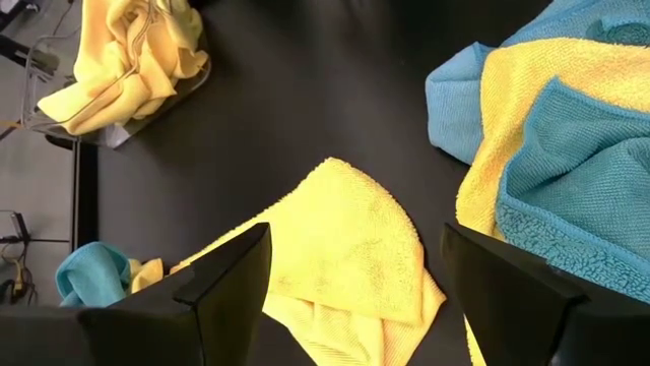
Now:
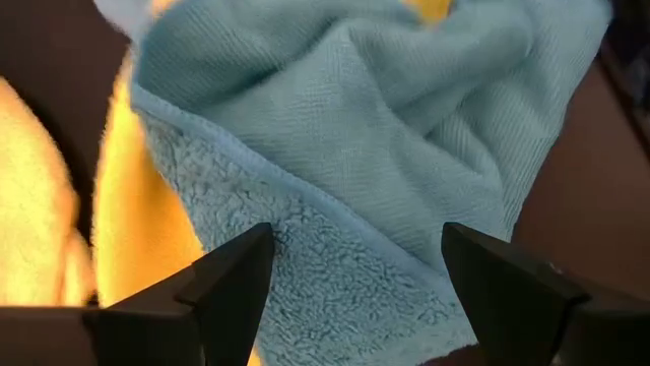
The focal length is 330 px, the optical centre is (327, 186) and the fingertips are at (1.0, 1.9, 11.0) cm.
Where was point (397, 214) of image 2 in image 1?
out of view
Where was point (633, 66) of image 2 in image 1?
out of view
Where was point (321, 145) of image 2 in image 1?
[617, 220]
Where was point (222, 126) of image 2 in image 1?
[551, 212]
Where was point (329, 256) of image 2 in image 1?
[632, 289]
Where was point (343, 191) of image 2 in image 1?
[638, 249]
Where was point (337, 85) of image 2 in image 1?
[625, 183]
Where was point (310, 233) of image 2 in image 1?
[613, 273]
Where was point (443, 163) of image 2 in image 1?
out of view
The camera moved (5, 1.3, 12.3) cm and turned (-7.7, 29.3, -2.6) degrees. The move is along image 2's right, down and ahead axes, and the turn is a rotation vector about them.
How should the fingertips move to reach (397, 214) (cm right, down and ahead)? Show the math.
Match in image 1: out of view, so can't triangulate
Depth by eye ≈ 11.6 cm
Right of the camera = (x - centre x) × depth / focal length = (397 - 327) × 11.6 / 330 = 2.5 cm
Down from the camera = (y - centre y) × depth / focal length = (214 - 186) × 11.6 / 330 = 1.0 cm
Offset = (right, down, depth) - fingertips = (2.5, 1.0, 11.6) - (1.0, 1.9, 11.0) = (1.5, -0.9, 0.6) cm
Would the fingertips close on that exact spot? maybe
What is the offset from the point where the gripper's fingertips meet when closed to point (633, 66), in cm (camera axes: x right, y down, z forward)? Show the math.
Match in image 1: out of view, so can't triangulate
Depth by eye ≈ 17.1 cm
Right of the camera ≈ 16.0 cm
Down from the camera ≈ -6.3 cm
Offset = (right, down, depth) - fingertips = (16.0, -6.3, 17.1) - (1.0, 1.9, 11.0) = (15.0, -8.2, 6.1) cm
Would the fingertips close on that exact spot? no
